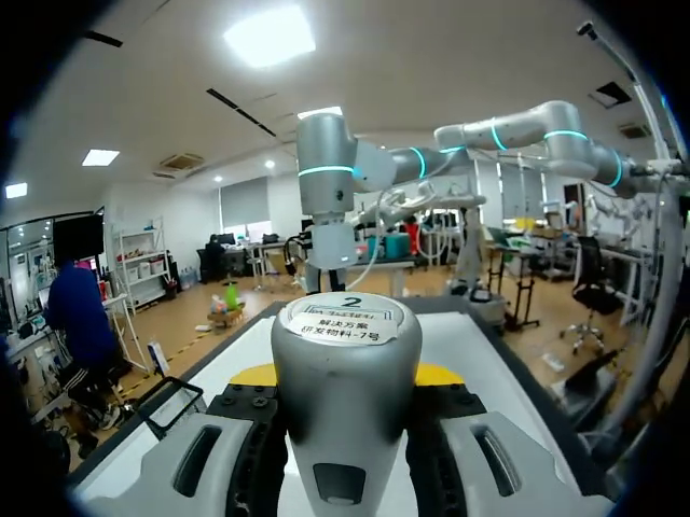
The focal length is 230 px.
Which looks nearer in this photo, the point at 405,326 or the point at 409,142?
the point at 405,326

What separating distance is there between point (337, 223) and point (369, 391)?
356mm

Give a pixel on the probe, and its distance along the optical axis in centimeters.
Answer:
(343, 367), 5.9 centimeters

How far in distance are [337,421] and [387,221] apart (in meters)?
1.684

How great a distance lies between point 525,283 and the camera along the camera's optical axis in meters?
2.818

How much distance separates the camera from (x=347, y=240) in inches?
16.09

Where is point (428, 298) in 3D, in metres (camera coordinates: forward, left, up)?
(0.715, -0.255, -0.106)

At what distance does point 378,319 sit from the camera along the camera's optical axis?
75 mm

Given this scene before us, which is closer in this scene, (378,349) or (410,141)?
(378,349)

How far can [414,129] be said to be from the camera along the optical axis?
3339 mm

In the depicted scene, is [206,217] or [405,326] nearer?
[405,326]

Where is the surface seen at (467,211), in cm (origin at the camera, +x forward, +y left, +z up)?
(196.1, -112.6, 53.4)

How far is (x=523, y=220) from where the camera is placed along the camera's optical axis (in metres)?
3.506

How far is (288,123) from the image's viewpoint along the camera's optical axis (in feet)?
9.169

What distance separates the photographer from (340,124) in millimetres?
346

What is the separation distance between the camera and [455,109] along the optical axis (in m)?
2.462

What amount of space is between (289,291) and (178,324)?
1.936m

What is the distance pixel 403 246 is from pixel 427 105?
2.331 metres
